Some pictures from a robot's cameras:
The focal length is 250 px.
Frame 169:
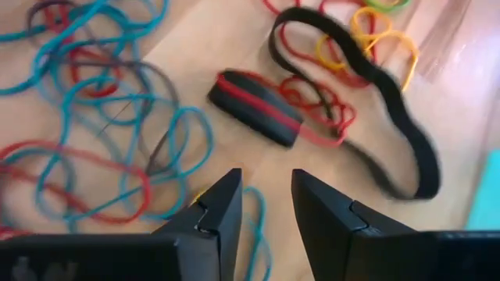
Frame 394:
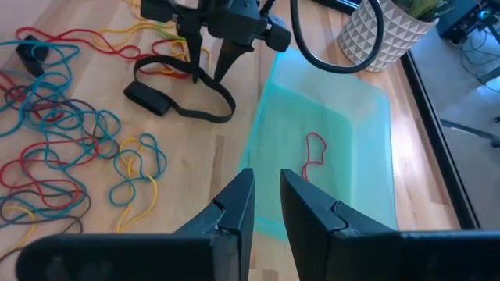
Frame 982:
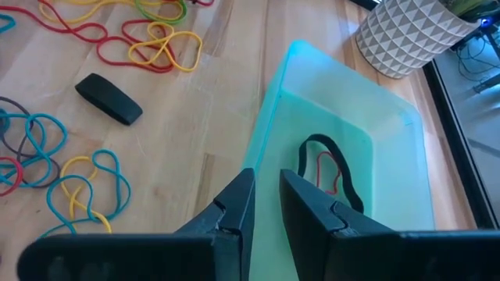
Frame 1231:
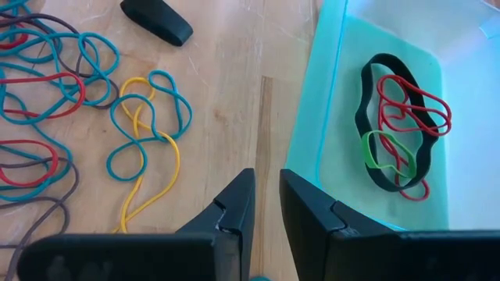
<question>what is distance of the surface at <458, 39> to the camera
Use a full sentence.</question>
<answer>From the viewpoint of this photo, the surface at <458, 39> is 287 mm away.</answer>
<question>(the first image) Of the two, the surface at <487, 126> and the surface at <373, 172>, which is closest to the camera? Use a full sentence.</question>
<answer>Between the surface at <487, 126> and the surface at <373, 172>, the one closer to the camera is the surface at <373, 172>.</answer>
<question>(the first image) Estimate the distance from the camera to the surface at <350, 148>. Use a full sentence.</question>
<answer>From where the picture was taken, the surface at <350, 148> is about 166 mm away.</answer>
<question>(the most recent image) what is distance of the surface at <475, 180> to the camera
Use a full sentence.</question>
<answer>The surface at <475, 180> has a depth from the camera of 234 mm.</answer>
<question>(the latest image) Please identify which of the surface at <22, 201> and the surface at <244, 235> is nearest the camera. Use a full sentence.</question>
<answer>Between the surface at <22, 201> and the surface at <244, 235>, the one closer to the camera is the surface at <244, 235>.</answer>
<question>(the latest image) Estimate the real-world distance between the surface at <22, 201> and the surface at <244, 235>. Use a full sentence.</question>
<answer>The real-world distance between the surface at <22, 201> and the surface at <244, 235> is approximately 156 mm.</answer>
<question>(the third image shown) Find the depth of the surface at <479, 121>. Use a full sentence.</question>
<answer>The depth of the surface at <479, 121> is 2323 mm.</answer>
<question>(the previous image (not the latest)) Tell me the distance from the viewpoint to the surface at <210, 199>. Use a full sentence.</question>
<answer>The distance from the camera to the surface at <210, 199> is 231 mm.</answer>
